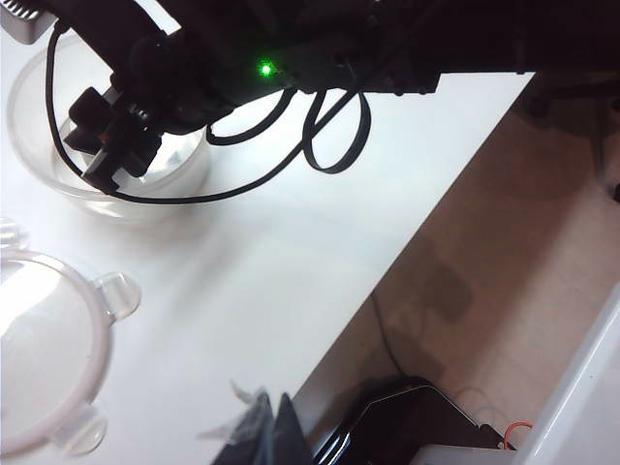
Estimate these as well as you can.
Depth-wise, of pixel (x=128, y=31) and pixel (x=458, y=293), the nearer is pixel (x=128, y=31).
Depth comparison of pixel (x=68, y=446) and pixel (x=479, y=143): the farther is pixel (x=479, y=143).
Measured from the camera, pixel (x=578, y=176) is 144 cm away.
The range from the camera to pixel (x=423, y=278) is 124 cm.
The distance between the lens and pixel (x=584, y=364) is 52 cm.
